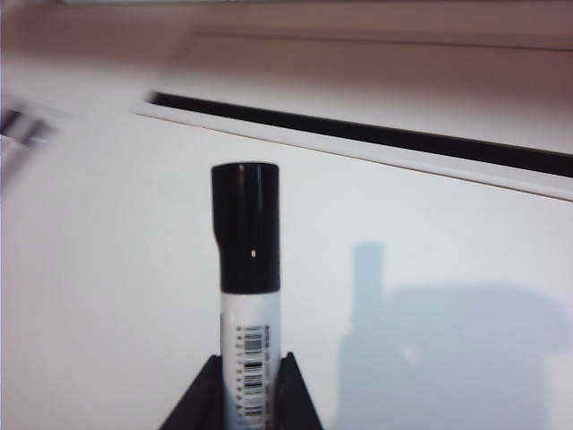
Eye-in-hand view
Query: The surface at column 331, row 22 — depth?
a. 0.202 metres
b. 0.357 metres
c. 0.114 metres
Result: b. 0.357 metres
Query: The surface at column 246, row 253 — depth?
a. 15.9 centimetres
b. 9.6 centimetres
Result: b. 9.6 centimetres
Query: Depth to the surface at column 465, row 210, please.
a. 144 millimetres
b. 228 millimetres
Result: b. 228 millimetres
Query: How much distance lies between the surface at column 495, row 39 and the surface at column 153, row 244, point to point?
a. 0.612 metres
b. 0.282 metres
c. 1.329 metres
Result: b. 0.282 metres
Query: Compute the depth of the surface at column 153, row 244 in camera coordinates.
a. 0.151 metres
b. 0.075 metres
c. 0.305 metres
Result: c. 0.305 metres
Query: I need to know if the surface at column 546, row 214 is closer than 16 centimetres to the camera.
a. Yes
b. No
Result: b. No
